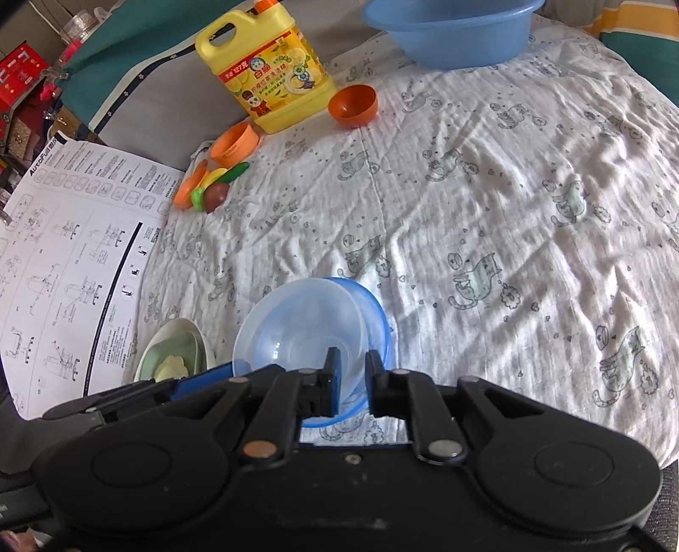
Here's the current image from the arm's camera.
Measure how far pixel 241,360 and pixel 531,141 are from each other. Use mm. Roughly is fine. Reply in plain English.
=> About 302 mm apart.
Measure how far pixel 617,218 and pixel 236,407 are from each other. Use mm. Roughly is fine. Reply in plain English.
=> About 264 mm apart.
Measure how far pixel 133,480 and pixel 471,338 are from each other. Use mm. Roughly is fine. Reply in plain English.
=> About 200 mm apart.
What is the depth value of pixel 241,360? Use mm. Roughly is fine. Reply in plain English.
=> The depth is 169 mm.
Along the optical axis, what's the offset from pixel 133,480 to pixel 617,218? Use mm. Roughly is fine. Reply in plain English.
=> Roughly 134 mm farther from the camera.
